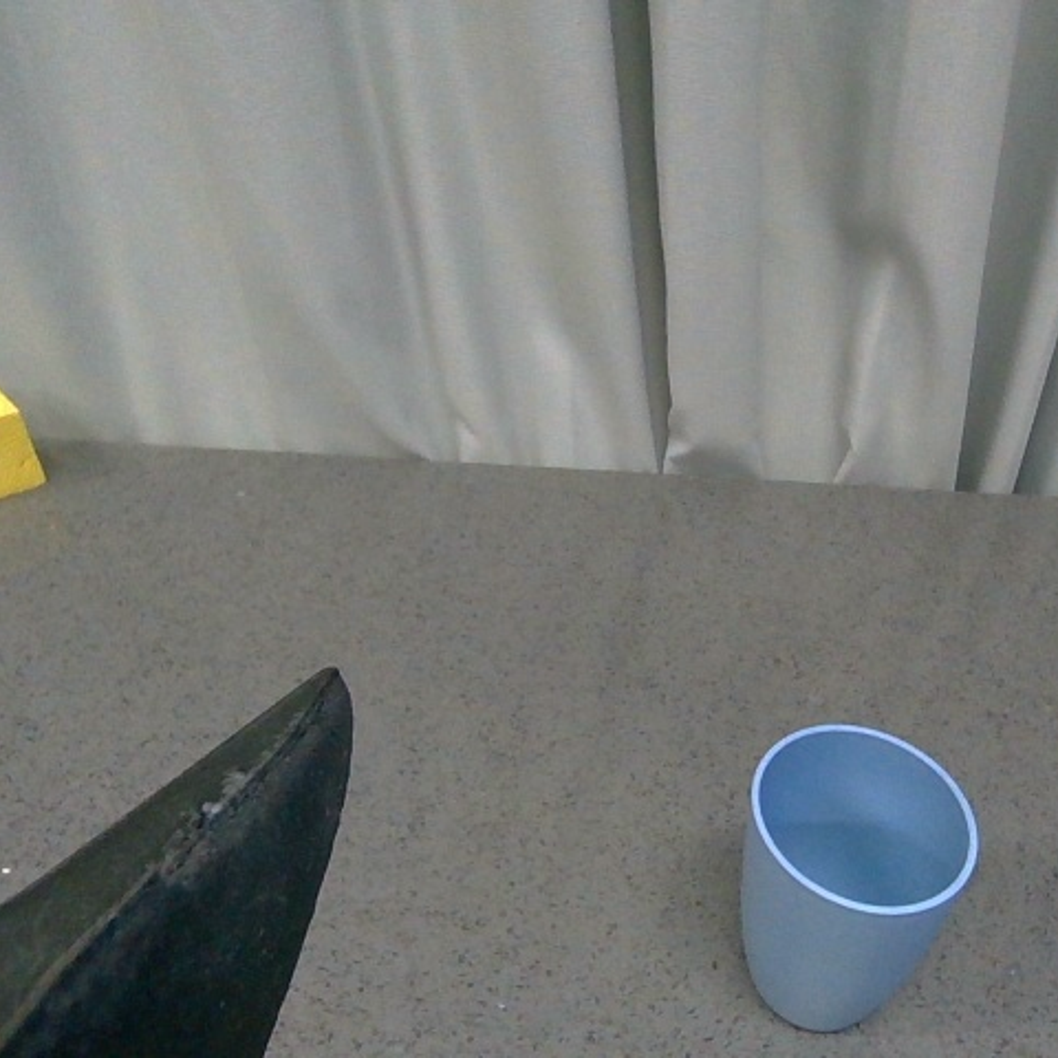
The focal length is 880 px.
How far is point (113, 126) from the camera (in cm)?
55.1
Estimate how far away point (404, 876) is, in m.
0.39
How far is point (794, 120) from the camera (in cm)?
56.2
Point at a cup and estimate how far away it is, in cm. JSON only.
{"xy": [854, 876], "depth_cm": 36.0}
